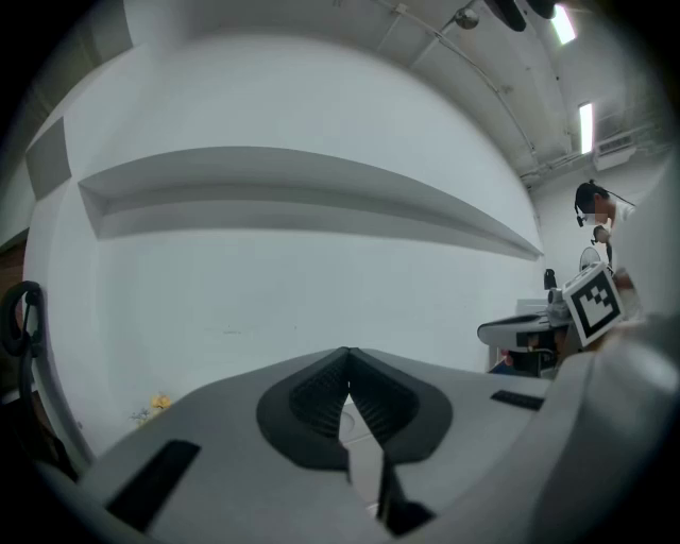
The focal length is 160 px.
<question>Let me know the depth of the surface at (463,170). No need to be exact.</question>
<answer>About 56 centimeters.</answer>
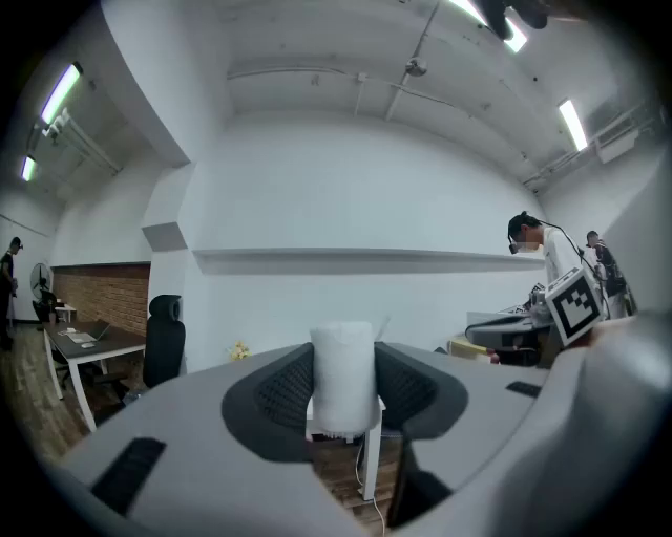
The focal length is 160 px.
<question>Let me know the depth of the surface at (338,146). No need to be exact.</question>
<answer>About 111 centimeters.</answer>
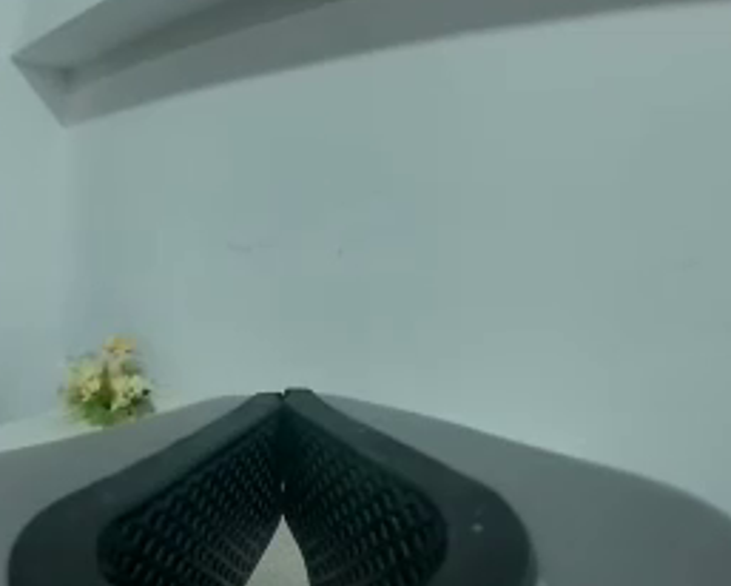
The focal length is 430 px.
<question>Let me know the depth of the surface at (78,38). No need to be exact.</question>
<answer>About 63 centimeters.</answer>
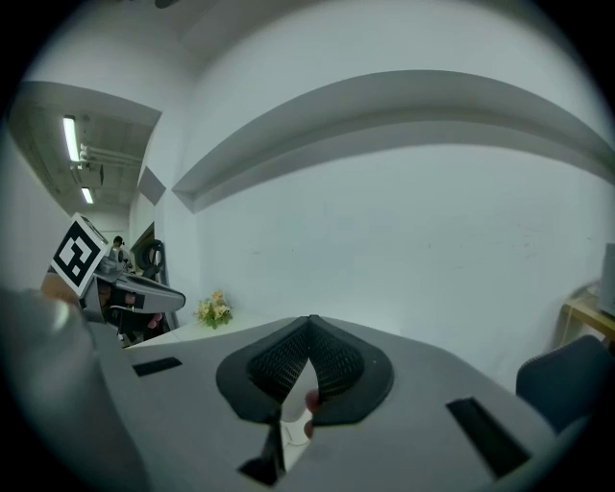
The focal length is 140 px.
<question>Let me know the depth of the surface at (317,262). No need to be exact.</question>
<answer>About 47 centimeters.</answer>
